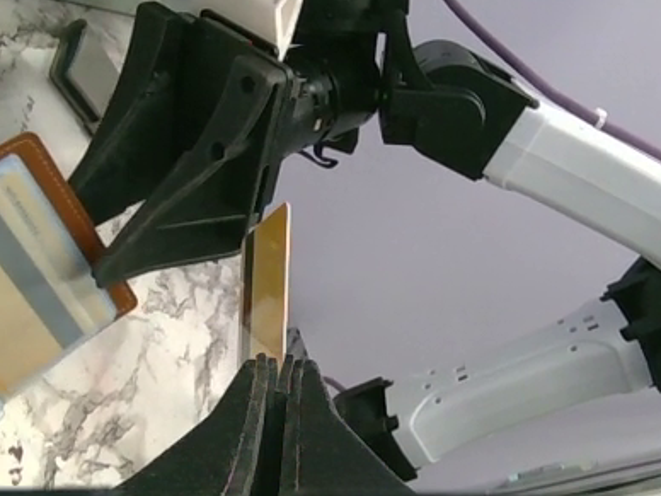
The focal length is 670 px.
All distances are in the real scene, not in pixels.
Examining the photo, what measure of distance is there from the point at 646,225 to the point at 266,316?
1.117 feet

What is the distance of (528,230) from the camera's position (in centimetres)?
80.9

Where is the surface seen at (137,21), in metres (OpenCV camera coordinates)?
(-0.092, -0.107, 0.320)

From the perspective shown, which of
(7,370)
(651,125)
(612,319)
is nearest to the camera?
(7,370)

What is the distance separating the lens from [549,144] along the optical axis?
39.8 centimetres

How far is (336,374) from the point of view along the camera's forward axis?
0.881 meters

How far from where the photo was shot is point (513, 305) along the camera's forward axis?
32.69 inches

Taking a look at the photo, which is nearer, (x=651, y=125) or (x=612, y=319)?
(x=612, y=319)

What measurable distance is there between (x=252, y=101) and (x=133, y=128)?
0.067 metres

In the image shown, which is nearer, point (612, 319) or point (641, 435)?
point (612, 319)

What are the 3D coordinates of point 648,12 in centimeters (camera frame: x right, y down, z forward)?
(33.9, -25.0, 73.3)

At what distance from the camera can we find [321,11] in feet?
1.177

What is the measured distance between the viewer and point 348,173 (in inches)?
32.32

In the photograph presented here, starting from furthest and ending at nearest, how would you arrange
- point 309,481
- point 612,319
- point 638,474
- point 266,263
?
point 638,474
point 612,319
point 266,263
point 309,481

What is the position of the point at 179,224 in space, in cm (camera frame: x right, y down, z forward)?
(-7.2, -1.1, 31.9)

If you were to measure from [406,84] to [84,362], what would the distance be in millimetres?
249

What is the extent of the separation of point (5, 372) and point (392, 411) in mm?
313

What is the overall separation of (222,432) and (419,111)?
30.3cm

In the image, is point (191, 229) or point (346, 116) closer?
point (191, 229)

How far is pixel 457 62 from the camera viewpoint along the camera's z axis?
14.96 inches

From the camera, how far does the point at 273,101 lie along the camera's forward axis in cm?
30.0

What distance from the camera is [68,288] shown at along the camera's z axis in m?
0.303

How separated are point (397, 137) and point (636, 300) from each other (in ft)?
0.729
